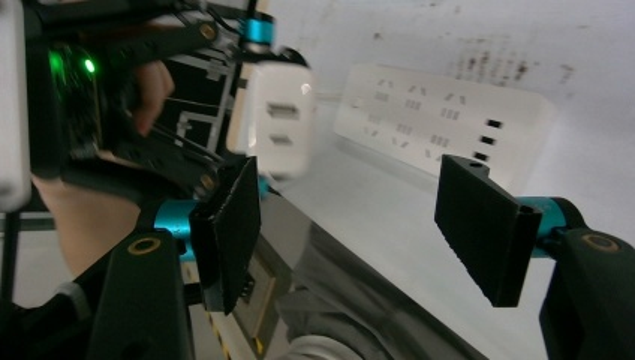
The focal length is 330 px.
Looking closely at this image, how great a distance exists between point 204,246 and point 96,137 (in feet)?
0.393

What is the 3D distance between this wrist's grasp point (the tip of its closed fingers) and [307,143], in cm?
4.5

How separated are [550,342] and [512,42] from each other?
29.0cm

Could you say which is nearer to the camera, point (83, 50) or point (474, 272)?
point (474, 272)

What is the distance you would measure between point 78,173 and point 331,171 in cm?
31.8

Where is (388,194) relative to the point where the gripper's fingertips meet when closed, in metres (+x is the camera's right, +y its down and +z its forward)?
(0.073, 0.010, 0.258)

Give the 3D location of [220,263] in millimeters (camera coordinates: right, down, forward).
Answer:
(-21, 19, 73)

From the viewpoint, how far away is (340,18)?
1.474ft

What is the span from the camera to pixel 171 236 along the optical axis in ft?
0.228

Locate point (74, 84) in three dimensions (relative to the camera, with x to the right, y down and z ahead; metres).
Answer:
(-0.109, -0.043, 0.145)

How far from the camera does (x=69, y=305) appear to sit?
2.41 inches

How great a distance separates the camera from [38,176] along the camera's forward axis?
14.7 cm

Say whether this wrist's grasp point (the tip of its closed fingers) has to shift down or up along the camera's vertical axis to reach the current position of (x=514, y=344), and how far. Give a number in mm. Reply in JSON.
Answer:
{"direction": "down", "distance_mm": 129}

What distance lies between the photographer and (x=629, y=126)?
0.224 metres

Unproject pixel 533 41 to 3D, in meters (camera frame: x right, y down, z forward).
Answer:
(0.182, -0.116, 0.271)

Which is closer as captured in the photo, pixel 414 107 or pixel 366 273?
pixel 414 107

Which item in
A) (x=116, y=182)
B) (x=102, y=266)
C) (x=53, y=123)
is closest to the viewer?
(x=102, y=266)

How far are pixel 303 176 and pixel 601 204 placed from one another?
0.341 m

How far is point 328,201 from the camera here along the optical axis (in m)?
0.442

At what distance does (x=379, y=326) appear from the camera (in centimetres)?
46.5

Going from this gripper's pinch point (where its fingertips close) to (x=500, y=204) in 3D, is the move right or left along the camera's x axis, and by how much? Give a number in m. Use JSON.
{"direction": "right", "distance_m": 0.035}

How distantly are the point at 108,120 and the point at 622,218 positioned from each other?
32.3 cm

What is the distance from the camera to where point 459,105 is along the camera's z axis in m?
0.286

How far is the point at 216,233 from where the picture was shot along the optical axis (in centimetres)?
7.0

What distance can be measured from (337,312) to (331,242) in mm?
109

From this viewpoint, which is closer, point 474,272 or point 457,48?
point 474,272

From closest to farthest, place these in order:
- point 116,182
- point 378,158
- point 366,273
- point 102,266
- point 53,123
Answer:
point 102,266 → point 53,123 → point 116,182 → point 378,158 → point 366,273
